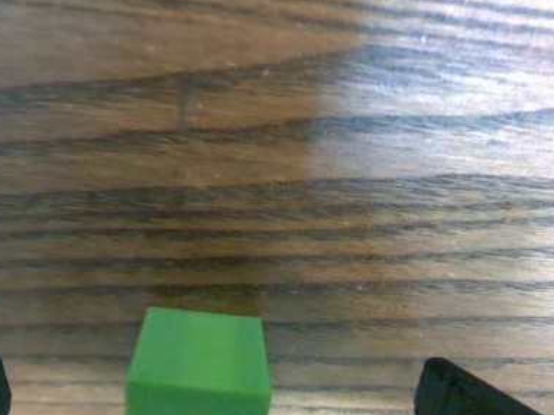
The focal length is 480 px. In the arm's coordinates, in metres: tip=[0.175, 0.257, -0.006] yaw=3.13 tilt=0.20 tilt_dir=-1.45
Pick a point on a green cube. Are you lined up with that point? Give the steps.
Green cube: pixel (198, 396)
Spot straight below the gripper: (210, 381)
Gap right in the picture ≈ -0.001 m
Gap up in the picture ≈ 0.007 m (measured in the arm's xy plane; from this camera angle, the point appears below the landing spot)
Picture right, in the arm's axes = (cos(yaw), sin(yaw)) = (cos(3.13), sin(3.13)) = (-1.000, 0.012)
Picture up, in the arm's axes = (-sin(yaw), cos(yaw)) = (-0.012, -1.000)
Move = gap right * picture right + gap up * picture up = -0.001 * (-1.000, 0.012) + 0.007 * (-0.012, -1.000) = (0.001, -0.007) m
Target = tip + move = (0.175, 0.257) + (0.001, -0.007) = (0.176, 0.250) m
Distance to move = sqrt(0.001^2 + (-0.007)^2) = 0.007 m
Lined up (within 0.02 m)? 0.007 < 0.02, so yes
